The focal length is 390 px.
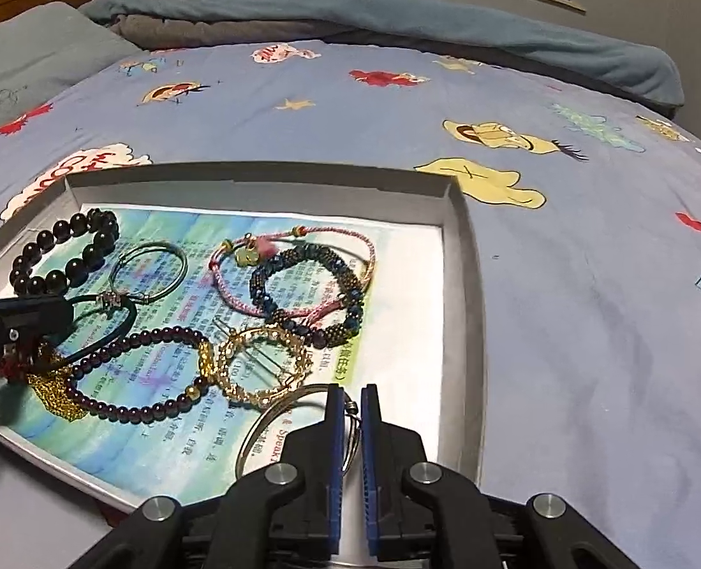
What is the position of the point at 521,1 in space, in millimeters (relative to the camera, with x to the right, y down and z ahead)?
(898, -1510, 1528)

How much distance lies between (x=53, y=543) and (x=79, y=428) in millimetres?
52

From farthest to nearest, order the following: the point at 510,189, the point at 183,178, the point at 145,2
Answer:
the point at 145,2
the point at 510,189
the point at 183,178

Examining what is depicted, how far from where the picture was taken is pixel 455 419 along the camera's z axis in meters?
0.124

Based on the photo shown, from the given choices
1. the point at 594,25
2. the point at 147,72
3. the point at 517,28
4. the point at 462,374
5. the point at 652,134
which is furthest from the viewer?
the point at 594,25

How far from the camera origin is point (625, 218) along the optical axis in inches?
10.23

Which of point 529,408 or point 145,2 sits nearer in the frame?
point 529,408

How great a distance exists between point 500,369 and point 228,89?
54.1 cm

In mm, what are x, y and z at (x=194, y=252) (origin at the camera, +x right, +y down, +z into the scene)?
(-89, -19, 212)

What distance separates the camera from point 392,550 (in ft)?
0.209

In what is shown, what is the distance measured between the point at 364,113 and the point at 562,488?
1.349ft

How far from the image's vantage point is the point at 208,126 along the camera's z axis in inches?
15.21

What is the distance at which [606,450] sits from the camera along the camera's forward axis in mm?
119

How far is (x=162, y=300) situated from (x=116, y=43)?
1.125 metres

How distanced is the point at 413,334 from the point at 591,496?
0.329 feet

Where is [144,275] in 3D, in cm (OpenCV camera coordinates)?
(-11.5, -0.6, 19.9)

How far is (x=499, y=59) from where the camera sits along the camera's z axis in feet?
2.669

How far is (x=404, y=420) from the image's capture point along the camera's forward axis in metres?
0.134

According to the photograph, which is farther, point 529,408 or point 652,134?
point 652,134

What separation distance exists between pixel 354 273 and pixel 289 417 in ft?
0.273

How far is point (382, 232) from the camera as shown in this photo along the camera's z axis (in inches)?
8.64

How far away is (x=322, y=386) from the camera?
14.3cm

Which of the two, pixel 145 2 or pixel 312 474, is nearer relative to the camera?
pixel 312 474
